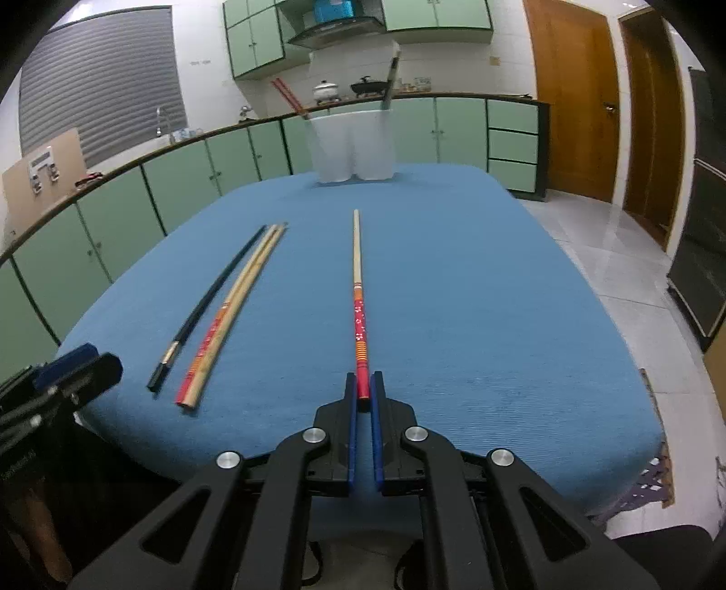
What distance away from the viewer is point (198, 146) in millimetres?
1297

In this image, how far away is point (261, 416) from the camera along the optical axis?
0.12 meters

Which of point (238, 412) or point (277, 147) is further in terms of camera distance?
point (277, 147)

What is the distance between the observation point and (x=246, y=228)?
0.33 metres

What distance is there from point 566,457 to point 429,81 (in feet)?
7.47

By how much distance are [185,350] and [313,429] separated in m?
0.14

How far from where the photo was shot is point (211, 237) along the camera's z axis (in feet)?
1.11

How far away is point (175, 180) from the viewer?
4.029 feet

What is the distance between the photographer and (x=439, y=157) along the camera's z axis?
1.79 meters

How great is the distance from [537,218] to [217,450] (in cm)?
190.3

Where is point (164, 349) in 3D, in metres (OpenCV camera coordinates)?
(-0.147, 0.030, 0.167)

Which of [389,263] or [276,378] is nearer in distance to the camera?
[276,378]

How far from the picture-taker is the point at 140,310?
21.8cm

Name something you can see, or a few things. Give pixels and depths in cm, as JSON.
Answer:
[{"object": "black chopstick", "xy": [199, 308], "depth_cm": 19.6}, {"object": "red-and-wood chopstick", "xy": [359, 291], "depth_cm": 18.3}]

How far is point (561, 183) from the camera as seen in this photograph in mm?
1906

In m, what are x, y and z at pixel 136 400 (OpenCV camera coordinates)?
(-0.150, 0.060, 0.131)

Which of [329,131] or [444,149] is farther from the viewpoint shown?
[444,149]

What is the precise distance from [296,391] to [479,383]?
0.09 m
